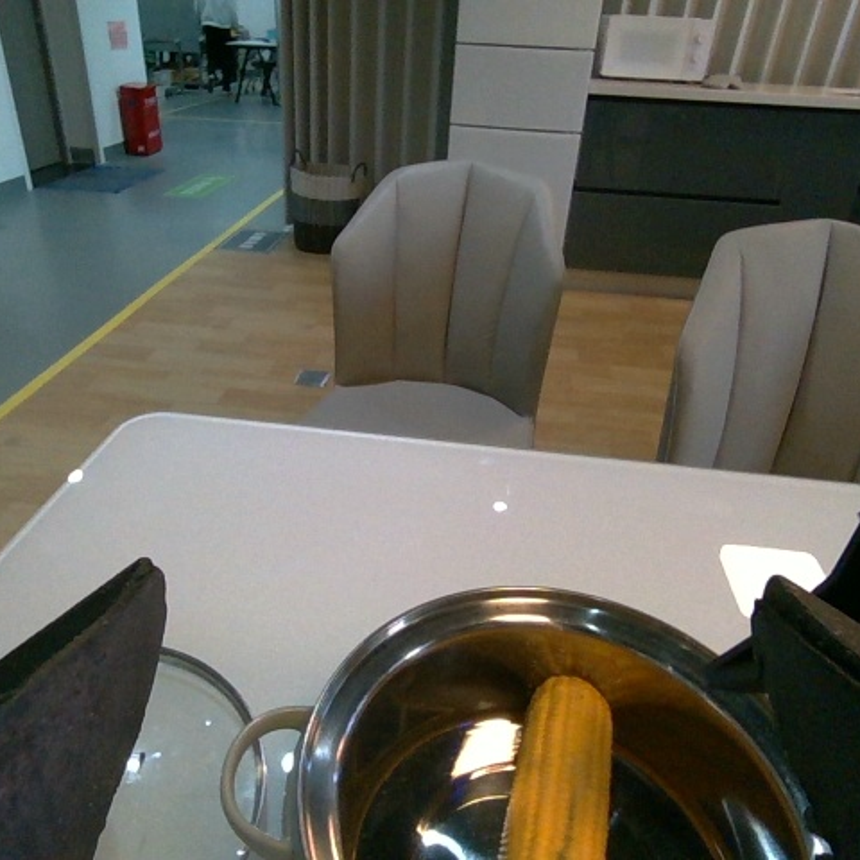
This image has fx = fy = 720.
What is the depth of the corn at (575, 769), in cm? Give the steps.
True size ≈ 4.8 cm
Edges: (517, 766), (612, 772)
Size in pixels = √((612 − 517)² + (772 − 766)²) = 95 px
Distance from the camera = focal length × true size ÷ size in pixels = 720 × 4.8 ÷ 95 = 36.4 cm
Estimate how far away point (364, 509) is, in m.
0.712
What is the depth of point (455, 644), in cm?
38.3
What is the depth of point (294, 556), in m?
0.650
